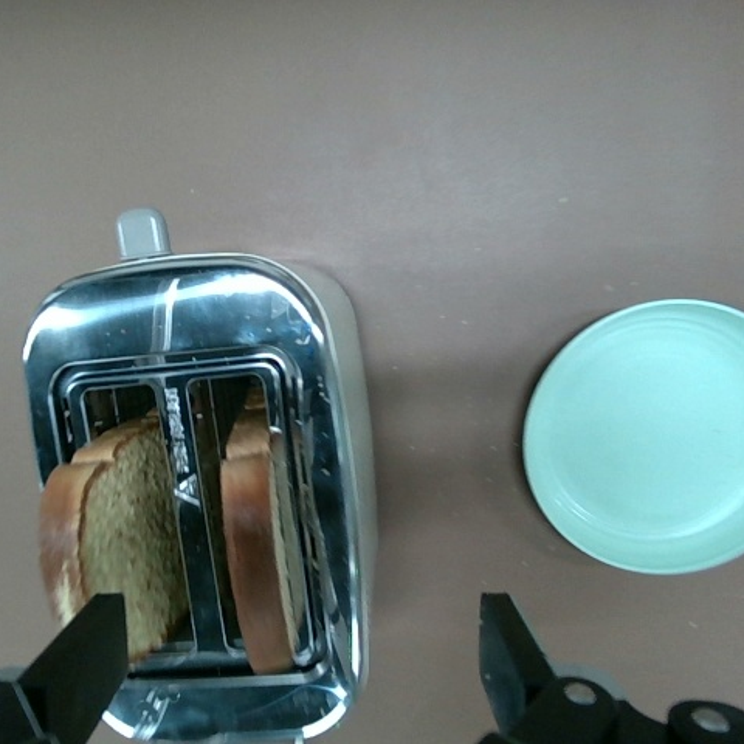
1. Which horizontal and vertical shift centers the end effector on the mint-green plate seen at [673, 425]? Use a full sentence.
The gripper is lined up with the mint-green plate once it moves 252 millimetres to the right and 4 millimetres up.
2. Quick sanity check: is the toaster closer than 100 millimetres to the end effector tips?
No.
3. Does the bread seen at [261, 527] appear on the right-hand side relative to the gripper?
No.
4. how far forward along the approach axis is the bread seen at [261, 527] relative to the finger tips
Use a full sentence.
Along the tool axis, the bread seen at [261, 527] sits beyond the tool tip by 77 millimetres.
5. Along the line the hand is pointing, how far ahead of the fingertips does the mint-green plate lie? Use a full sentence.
Moving straight along its axis, the tool tip reaches the level of the mint-green plate after 275 millimetres.
